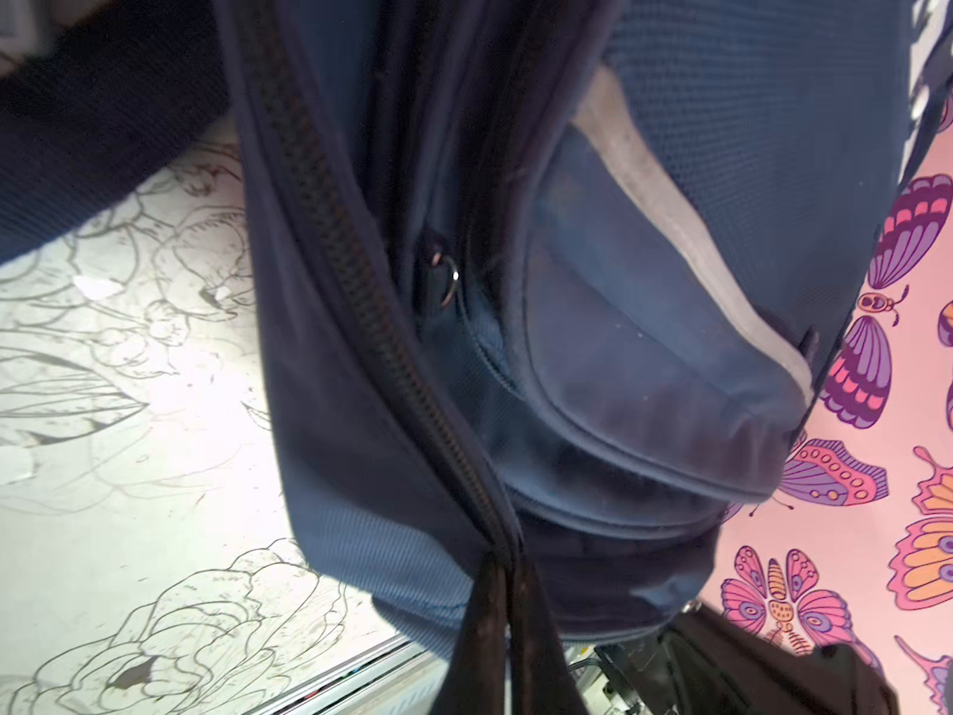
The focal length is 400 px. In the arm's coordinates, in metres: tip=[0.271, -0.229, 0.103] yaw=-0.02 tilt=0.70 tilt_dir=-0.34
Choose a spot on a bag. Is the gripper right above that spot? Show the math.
Bag: pixel (566, 202)
Going straight down, the gripper lands at: (345, 363)
Offset right in the image ≈ 0.024 m
Offset up in the image ≈ 0.074 m
Image right, in the arm's axes = (cos(yaw), sin(yaw)) = (cos(-0.02), sin(-0.02)) = (1.000, -0.020)
Image up, in the arm's axes = (-sin(yaw), cos(yaw)) = (0.020, 1.000)
Move = offset right × image right + offset up × image up = 0.024 × (1.000, -0.020) + 0.074 × (0.020, 1.000) = (0.025, 0.074) m
Goal = tip + move = (0.271, -0.229) + (0.025, 0.074) = (0.296, -0.155) m
Distance to move = √(0.025² + 0.074²) = 0.078 m
Lined up (within 0.02 m)? 0.078 ≥ 0.02, so no
